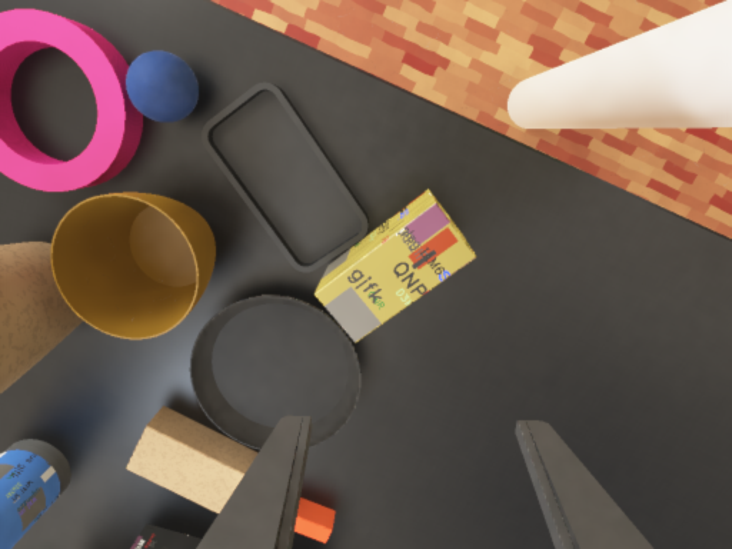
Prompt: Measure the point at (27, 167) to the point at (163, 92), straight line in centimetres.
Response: ~12 cm

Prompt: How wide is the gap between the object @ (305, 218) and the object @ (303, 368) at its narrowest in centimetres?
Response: ~2 cm

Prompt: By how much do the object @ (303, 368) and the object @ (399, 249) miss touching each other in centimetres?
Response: ~2 cm

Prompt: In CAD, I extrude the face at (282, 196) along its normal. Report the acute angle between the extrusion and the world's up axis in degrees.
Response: ~0°

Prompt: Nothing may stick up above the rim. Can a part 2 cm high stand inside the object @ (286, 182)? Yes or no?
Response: no

